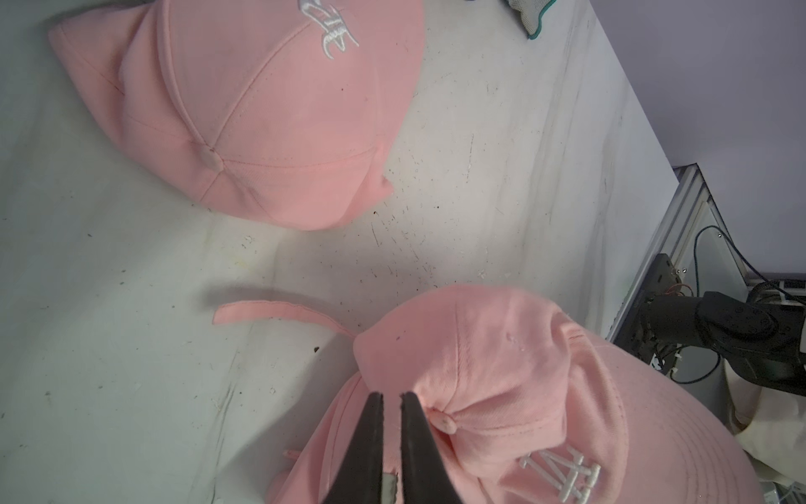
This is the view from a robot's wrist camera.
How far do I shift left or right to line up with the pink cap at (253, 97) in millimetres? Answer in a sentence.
That's 81 mm to the left.
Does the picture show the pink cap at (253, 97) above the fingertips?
Yes.
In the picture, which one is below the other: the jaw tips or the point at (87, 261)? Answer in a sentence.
In the picture, the jaw tips are below the point at (87, 261).
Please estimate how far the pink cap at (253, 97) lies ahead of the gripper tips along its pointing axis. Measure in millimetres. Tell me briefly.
116 mm from the fingertips.
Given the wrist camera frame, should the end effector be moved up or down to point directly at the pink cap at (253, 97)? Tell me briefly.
Up, in its own frame.
